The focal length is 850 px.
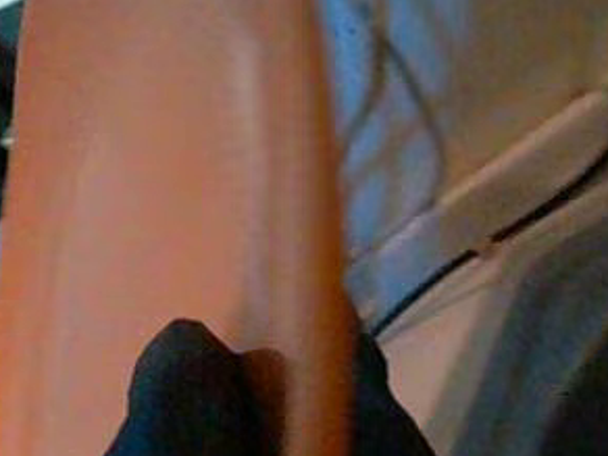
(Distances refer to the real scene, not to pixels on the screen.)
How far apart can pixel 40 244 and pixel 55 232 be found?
0.033 feet

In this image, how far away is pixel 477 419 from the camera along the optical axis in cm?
33.0

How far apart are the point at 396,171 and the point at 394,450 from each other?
0.425 metres

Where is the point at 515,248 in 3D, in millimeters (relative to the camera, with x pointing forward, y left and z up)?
(435, -104, -11)

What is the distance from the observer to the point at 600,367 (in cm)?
31.2

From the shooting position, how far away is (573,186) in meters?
0.429

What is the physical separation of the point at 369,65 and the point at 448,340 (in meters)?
0.149

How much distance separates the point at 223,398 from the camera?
0.073m

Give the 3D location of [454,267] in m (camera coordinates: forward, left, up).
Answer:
(0.467, -0.080, -0.022)

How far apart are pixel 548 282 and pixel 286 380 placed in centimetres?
32.5

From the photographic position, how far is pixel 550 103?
0.435 m

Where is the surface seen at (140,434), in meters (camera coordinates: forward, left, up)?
(0.068, 0.014, -0.017)

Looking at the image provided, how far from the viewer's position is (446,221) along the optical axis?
47.9 centimetres

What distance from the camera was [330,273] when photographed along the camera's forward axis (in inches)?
2.81

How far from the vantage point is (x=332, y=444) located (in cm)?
6.5

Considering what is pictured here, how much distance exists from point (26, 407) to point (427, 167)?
30.7 centimetres

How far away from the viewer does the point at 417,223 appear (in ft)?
1.623

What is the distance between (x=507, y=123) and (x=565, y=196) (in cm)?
4.9
